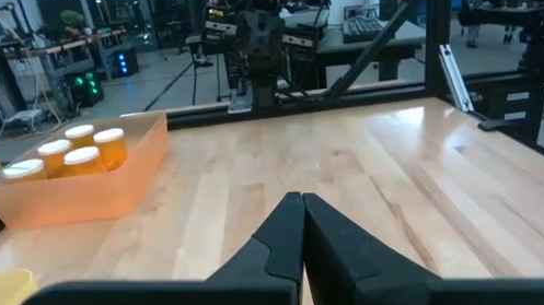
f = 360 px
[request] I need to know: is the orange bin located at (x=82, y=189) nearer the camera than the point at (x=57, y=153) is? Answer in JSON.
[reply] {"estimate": true}
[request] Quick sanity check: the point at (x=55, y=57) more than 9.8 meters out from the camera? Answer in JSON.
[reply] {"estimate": false}
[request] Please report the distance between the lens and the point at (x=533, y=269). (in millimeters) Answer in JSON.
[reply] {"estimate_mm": 292}
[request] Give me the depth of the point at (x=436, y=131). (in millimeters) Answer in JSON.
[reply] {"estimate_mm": 578}
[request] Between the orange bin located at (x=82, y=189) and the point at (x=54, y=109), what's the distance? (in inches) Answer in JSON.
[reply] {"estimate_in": 156.4}
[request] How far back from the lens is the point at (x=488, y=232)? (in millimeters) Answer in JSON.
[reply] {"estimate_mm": 341}
